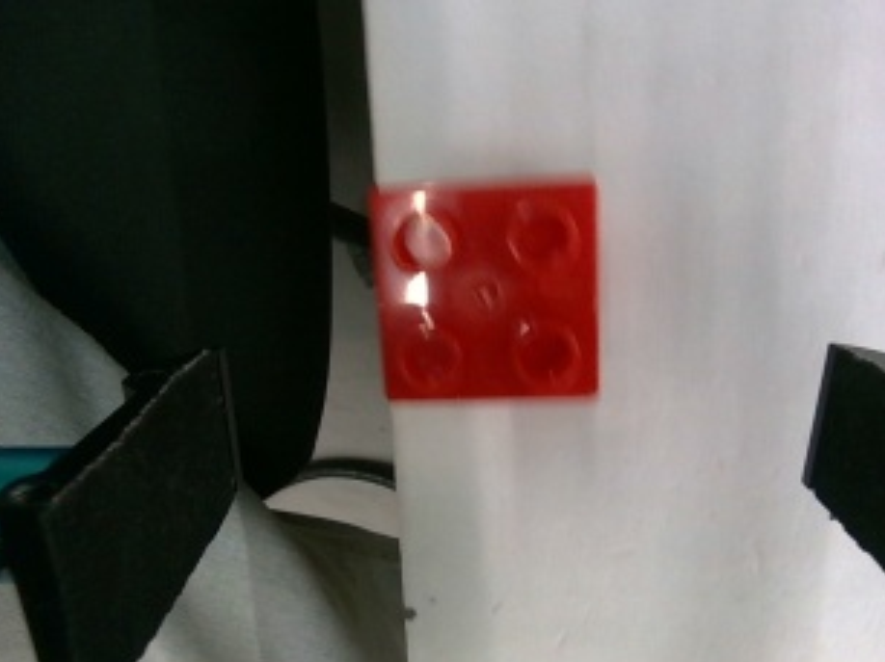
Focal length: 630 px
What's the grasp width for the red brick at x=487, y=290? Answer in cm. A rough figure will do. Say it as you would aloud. three centimetres
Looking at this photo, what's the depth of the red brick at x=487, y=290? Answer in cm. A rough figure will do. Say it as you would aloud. nine centimetres
